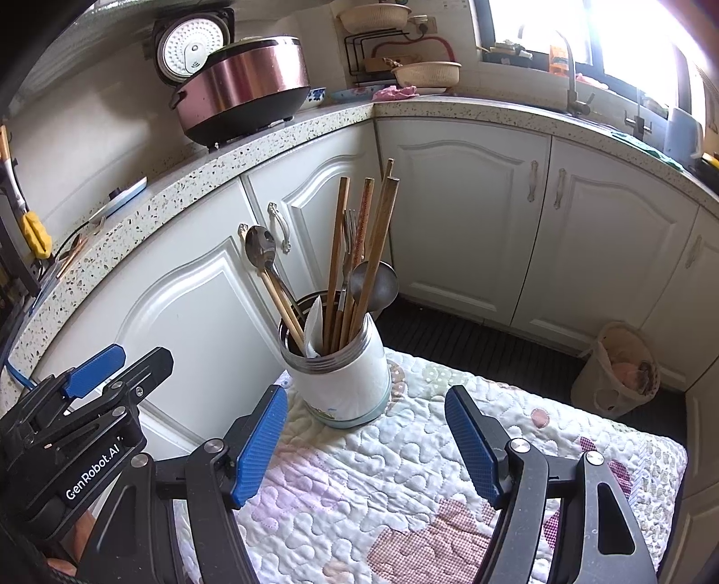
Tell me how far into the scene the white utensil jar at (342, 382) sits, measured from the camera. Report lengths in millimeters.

Somewhere near 235 mm.

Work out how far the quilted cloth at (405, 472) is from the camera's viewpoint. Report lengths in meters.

The quilted cloth at (405, 472) sits about 0.252 m away.

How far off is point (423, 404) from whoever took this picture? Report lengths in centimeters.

That's 30.2 cm.

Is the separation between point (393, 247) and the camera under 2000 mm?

Yes

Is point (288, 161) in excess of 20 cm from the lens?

Yes

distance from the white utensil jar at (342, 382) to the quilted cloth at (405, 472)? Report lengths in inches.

It's about 4.8 in.

